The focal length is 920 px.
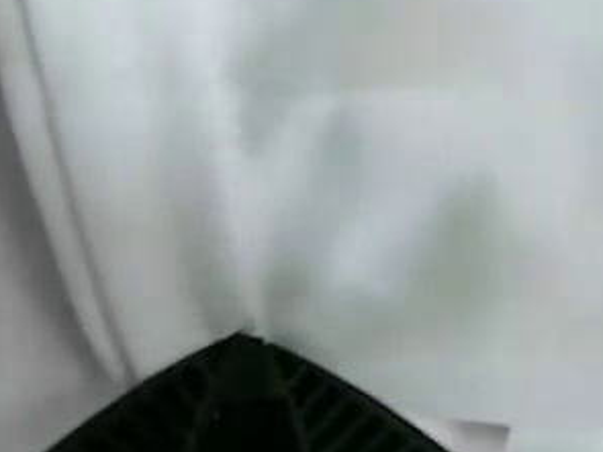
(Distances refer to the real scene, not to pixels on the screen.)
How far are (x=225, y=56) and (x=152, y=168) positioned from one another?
2.3 centimetres

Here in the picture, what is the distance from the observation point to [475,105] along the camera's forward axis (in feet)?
0.383

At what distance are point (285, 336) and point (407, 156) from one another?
1.37 inches

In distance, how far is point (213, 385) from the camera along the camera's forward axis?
4.95 inches

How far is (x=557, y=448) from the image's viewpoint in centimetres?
12.9

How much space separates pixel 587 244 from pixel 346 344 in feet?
0.115

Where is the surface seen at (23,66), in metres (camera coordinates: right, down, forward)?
(-0.035, -0.020, 0.117)

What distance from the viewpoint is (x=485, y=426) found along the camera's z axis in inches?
5.04

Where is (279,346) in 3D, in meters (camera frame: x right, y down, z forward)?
(-0.003, 0.018, 0.136)

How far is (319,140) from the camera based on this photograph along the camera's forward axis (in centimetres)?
11.6

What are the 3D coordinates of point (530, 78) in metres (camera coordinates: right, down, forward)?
(0.029, -0.018, 0.116)

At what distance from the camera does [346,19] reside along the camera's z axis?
0.373 ft

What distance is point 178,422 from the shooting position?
0.388 feet

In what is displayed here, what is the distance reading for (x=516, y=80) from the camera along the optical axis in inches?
4.56

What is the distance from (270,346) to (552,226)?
44mm

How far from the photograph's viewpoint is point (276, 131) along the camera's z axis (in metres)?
0.116

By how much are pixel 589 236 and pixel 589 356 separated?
17 mm

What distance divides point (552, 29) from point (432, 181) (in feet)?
0.078
